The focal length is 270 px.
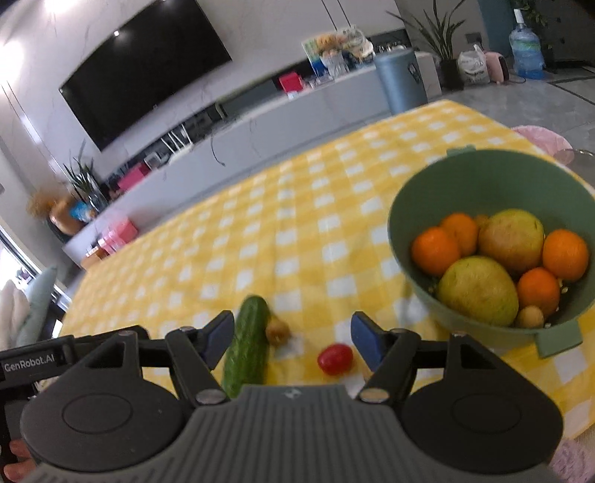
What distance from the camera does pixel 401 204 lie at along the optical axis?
228 mm

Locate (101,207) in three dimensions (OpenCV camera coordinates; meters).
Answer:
(-1.654, -0.357, 1.983)

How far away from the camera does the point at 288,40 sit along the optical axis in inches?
57.07

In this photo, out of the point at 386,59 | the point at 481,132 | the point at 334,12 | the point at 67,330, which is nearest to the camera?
the point at 481,132

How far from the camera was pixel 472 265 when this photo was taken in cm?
17.3

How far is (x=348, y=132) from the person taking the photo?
61.14 inches

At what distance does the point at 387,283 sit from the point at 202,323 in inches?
9.03

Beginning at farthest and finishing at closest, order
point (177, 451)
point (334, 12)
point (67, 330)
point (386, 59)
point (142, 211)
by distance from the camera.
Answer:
point (142, 211) > point (334, 12) > point (386, 59) > point (67, 330) > point (177, 451)

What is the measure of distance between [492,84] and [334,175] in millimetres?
1932

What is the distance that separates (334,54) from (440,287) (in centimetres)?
177.0

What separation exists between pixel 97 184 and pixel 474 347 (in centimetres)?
264.9

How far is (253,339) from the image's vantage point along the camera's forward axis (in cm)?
25.8

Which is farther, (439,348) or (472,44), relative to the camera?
(472,44)

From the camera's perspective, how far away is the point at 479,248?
21.6 centimetres

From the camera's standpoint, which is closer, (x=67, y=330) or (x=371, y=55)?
(x=67, y=330)

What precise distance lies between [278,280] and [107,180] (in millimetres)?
2348

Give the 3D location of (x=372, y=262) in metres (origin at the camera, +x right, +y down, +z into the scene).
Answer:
(0.085, 0.014, 0.295)

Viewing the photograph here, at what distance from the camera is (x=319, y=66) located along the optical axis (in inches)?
61.03

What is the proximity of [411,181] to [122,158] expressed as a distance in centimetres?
229.1

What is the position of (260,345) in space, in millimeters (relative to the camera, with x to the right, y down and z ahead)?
(-32, 93, 257)

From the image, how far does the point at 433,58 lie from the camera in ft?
4.58

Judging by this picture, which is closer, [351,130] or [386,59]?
[386,59]

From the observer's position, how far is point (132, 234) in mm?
1929
